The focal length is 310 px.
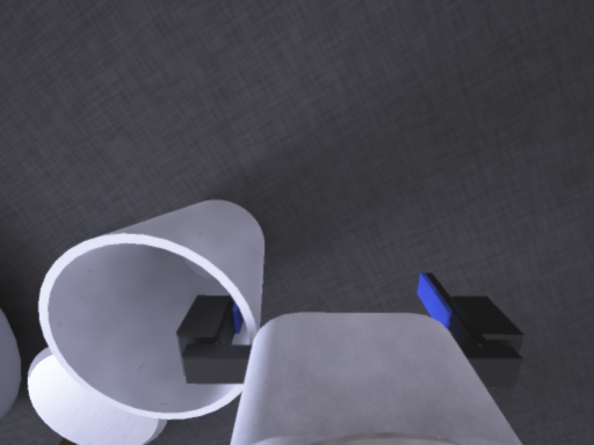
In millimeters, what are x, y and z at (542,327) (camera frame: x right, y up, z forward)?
(146, -62, 184)

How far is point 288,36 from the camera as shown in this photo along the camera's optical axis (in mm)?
143

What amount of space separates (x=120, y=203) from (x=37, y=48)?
0.271 feet

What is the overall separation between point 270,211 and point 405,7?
114mm

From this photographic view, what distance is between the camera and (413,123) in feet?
0.50

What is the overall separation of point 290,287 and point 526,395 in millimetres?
170

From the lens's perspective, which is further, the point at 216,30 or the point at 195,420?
the point at 195,420

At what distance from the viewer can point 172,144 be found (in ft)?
0.53

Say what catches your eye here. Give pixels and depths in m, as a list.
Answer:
- cup (144,304): 0.146 m

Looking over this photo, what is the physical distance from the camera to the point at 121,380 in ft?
0.39

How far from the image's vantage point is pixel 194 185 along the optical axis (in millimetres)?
169

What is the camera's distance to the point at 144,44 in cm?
14.8

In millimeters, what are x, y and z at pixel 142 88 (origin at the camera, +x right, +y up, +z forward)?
(-77, 67, 154)

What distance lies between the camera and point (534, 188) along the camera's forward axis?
0.16 m

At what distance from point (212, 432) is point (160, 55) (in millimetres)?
252

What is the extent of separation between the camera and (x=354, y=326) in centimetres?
7.9

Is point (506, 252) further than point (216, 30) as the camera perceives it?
Yes

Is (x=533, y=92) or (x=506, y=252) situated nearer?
(x=533, y=92)
